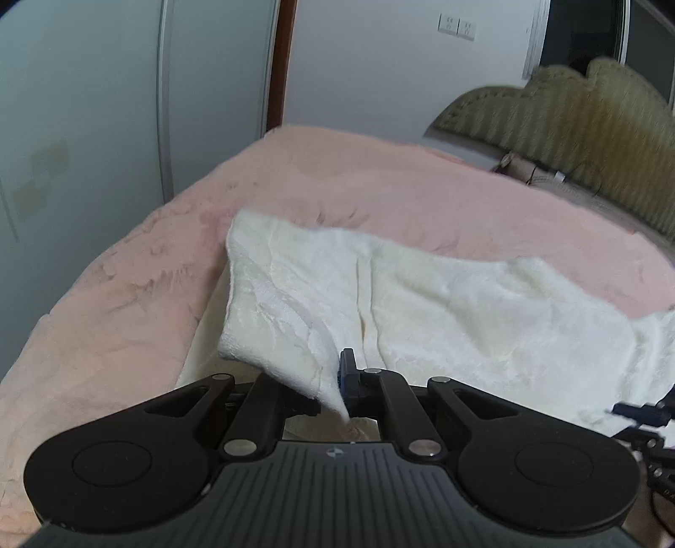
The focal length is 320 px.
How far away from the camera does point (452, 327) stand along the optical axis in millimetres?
217

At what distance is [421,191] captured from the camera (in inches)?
18.80

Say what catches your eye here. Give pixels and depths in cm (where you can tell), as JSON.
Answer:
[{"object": "olive padded headboard", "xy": [591, 127]}, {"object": "pink bed", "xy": [380, 181], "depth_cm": 47.1}]

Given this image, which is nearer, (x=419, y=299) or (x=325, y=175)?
(x=419, y=299)

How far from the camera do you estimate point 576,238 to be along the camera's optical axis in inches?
19.57

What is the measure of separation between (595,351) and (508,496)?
279mm

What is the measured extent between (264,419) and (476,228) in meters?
0.425

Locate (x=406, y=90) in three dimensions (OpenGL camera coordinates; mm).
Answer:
(331, 888, -1222)

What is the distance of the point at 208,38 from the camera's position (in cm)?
68.0

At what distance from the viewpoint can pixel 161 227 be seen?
26.7cm

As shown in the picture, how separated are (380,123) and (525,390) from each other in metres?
1.434

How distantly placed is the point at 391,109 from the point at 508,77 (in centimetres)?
60.5

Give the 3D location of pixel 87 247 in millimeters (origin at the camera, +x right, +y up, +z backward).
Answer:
(-511, 76, -501)

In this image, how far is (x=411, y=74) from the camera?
1.168m

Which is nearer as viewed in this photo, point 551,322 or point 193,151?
point 551,322

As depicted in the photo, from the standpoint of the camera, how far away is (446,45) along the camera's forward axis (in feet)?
3.424

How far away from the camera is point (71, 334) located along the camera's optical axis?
0.165 metres

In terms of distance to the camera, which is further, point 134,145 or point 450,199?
point 134,145
